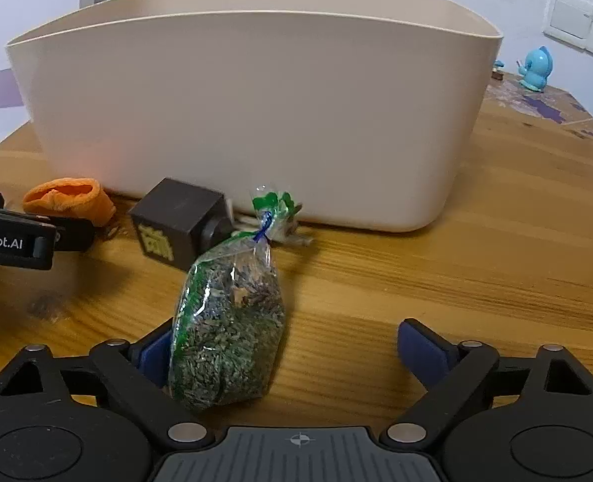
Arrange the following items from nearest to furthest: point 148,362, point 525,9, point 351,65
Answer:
point 148,362, point 351,65, point 525,9

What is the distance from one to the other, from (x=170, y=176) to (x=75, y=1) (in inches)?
22.77

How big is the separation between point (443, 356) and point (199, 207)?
0.125 meters

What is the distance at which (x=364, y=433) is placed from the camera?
0.058 metres

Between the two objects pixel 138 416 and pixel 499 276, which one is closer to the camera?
pixel 138 416

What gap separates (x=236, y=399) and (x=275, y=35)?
0.433 feet

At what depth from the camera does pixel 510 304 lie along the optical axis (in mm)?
169

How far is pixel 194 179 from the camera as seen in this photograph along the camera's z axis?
18.8 centimetres

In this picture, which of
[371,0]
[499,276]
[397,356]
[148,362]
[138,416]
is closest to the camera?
[138,416]

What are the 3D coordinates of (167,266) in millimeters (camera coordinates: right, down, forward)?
(-67, 13, 186)

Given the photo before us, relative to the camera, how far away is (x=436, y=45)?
0.117 m

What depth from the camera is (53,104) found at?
6.66 inches

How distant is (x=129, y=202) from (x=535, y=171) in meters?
0.317

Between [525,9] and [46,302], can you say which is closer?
[46,302]

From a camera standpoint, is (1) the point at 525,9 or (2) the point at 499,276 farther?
(1) the point at 525,9

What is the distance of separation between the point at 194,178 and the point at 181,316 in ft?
0.327

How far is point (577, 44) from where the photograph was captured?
0.416 m

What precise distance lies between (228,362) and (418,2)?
0.298m

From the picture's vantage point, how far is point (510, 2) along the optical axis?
41.8cm

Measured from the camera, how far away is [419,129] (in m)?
0.145

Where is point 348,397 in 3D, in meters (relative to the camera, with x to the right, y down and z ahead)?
(0.020, 0.062, 0.138)

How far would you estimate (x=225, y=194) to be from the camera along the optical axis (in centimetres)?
19.1

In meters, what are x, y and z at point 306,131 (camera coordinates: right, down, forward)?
(0.004, -0.047, 0.155)
